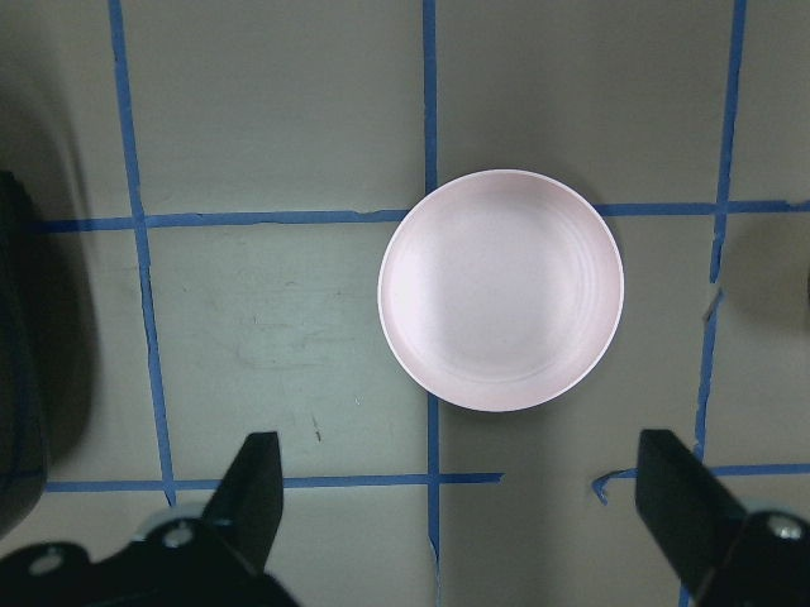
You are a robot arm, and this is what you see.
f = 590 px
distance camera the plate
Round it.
19 inches
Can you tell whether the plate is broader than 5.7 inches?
yes
